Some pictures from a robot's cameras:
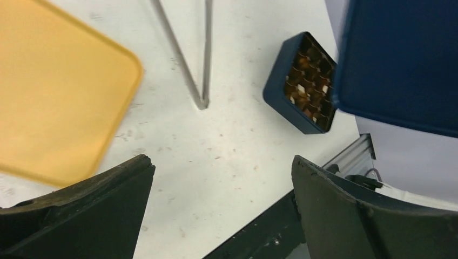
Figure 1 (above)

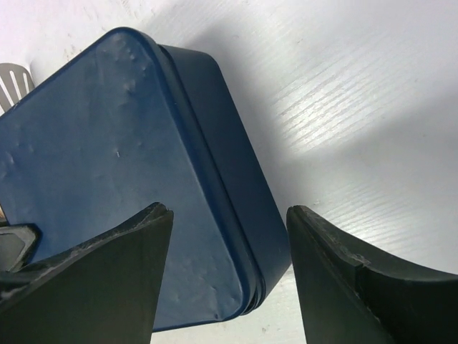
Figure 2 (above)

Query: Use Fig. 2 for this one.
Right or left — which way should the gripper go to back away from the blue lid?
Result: right
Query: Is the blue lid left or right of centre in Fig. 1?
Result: right
